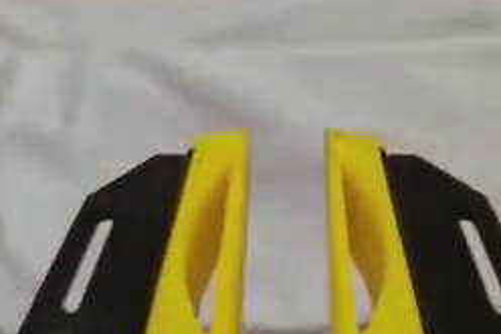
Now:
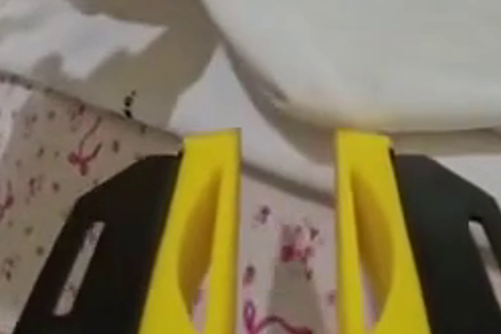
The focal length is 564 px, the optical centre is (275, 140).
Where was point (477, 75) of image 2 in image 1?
hidden
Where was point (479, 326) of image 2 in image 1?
on the gripper
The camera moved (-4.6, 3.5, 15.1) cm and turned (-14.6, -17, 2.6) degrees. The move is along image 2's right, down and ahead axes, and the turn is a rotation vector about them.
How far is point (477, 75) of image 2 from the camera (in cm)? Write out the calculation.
Match in image 1: hidden, so can't triangulate
Depth by eye: about 18.3 cm
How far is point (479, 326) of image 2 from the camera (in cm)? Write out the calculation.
Match in image 1: it moves with the camera, so can't triangulate
Depth by eye: about 7.6 cm
